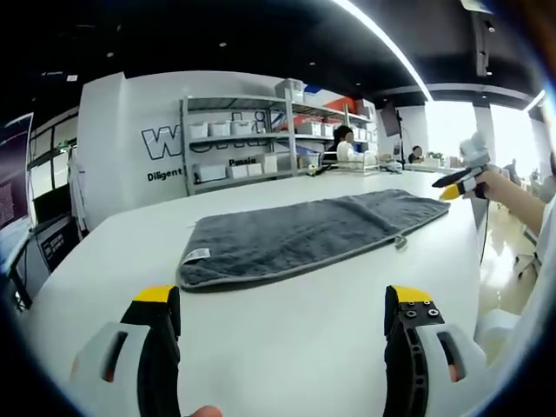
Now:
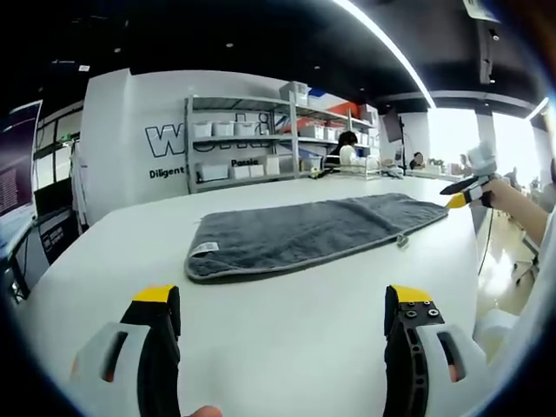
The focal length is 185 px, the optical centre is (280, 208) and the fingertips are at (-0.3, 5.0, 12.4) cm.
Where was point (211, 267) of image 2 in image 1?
[201, 275]
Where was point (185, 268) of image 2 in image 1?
[177, 277]
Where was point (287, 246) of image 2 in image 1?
[280, 251]
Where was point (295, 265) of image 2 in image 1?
[287, 272]
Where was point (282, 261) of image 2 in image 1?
[274, 267]
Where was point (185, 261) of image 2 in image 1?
[177, 269]
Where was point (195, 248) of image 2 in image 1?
[186, 256]
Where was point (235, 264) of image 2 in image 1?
[226, 272]
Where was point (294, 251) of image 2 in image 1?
[287, 256]
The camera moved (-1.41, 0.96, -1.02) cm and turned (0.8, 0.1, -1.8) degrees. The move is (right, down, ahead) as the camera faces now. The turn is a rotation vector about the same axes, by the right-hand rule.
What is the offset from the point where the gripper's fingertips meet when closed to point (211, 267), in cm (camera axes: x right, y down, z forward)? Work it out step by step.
Same point in image 1: (201, 275)
Lens distortion: too large to triangulate
Depth ≈ 22.9 cm
Right of the camera ≈ -9.4 cm
Down from the camera ≈ 8.0 cm
From the fingertips = (right, down, depth) − fingertips = (-9.4, 8.0, 22.9) − (-0.3, 5.0, 12.4) = (-9.1, 3.0, 10.5) cm
If I closed now, would that point be between the fingertips? no
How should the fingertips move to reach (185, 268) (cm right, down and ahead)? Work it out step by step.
Same point in image 1: (177, 277)
Lens distortion: too large to triangulate
Depth ≈ 23.0 cm
Right of the camera ≈ -13.7 cm
Down from the camera ≈ 8.7 cm
From the fingertips = (right, down, depth) − fingertips = (-13.7, 8.7, 23.0) − (-0.3, 5.0, 12.4) = (-13.4, 3.7, 10.6) cm
If I closed now, would that point be between the fingertips? no
